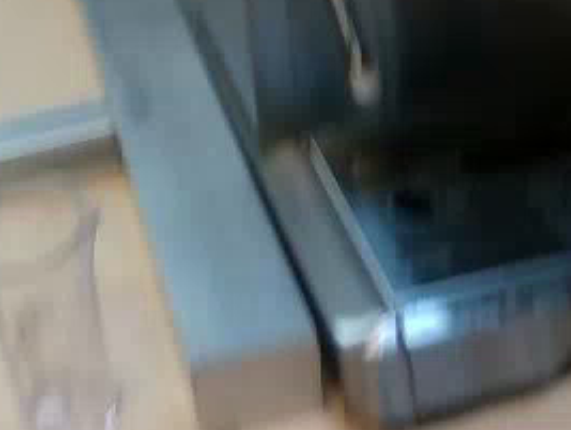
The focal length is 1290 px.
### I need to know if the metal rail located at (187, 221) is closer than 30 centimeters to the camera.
No

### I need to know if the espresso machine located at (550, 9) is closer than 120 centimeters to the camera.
Yes

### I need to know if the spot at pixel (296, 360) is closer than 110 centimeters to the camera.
Yes

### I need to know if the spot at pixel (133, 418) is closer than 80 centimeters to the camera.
Yes

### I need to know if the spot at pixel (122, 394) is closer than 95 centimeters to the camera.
Yes

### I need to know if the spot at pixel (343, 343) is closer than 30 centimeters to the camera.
No

